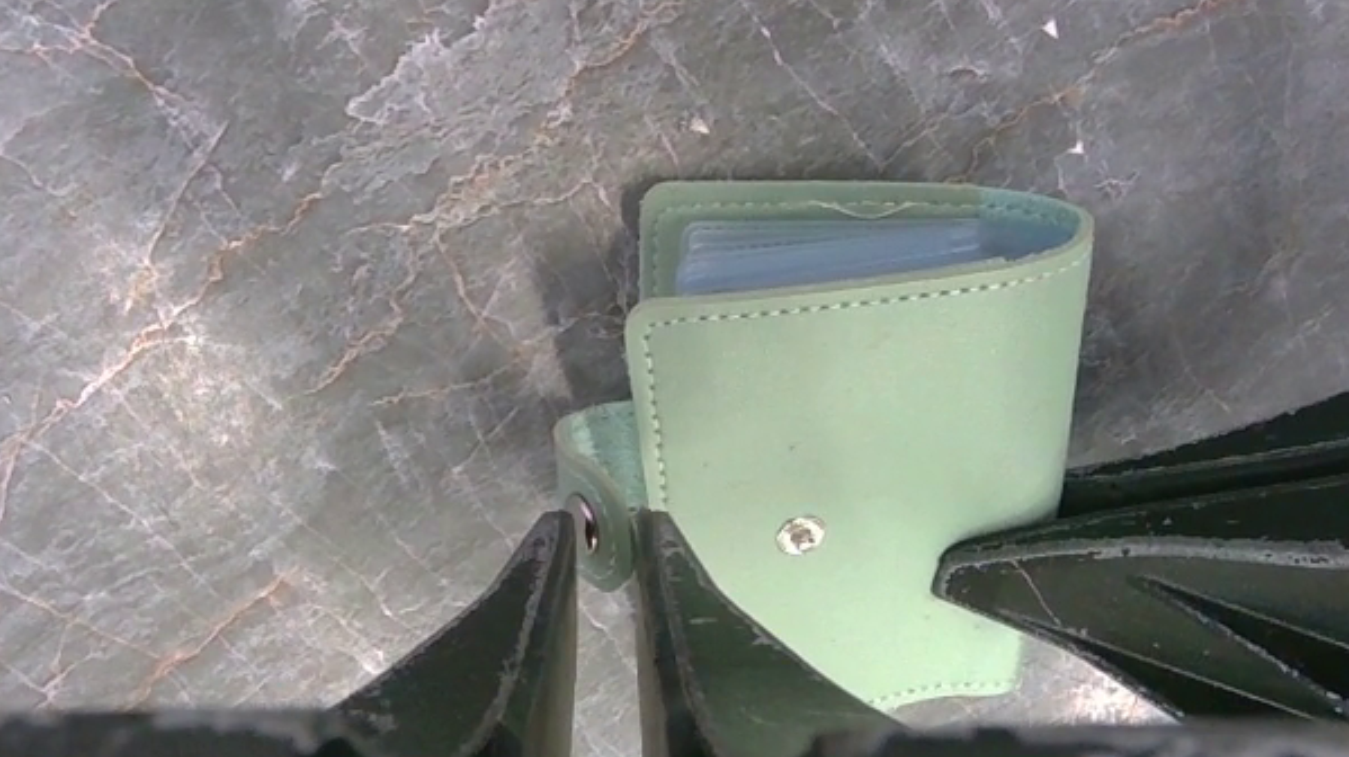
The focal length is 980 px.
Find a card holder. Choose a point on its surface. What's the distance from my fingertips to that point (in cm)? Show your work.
Where the fingertips would meet: pixel (604, 537), depth ≈ 14.9 cm
Card holder: pixel (850, 406), depth ≈ 16.2 cm
Forward = object depth − fingertip depth = 16.2 − 14.9 = 1.3 cm
Right of the fingertips ≈ 4.1 cm
Down from the fingertips ≈ -2.0 cm
Total distance = √(forward² + right² + down²) = √(1.3² + 4.1² + (-2.0)²) = 4.7 cm
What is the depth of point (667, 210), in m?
0.174
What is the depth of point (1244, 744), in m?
0.033
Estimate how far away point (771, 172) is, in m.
0.182
